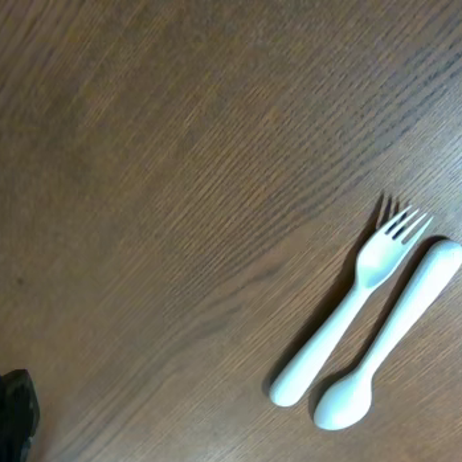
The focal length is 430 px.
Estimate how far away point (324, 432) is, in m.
0.31
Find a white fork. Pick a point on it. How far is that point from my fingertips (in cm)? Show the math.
Where the fingertips would meet: at (242, 394), depth ≈ 9.5 cm
White fork: at (381, 256), depth ≈ 25.5 cm
Ahead = object depth − fingertip depth = 25.5 − 9.5 = 16.0 cm
Right of the fingertips ≈ 8.2 cm
Down from the fingertips ≈ -2.3 cm
Total distance = √(ahead² + right² + down²) = √(16.0² + 8.2² + (-2.3)²) = 18.1 cm
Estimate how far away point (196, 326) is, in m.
0.28
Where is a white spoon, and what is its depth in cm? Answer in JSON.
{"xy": [346, 399], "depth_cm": 29.1}
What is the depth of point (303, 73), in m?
0.23
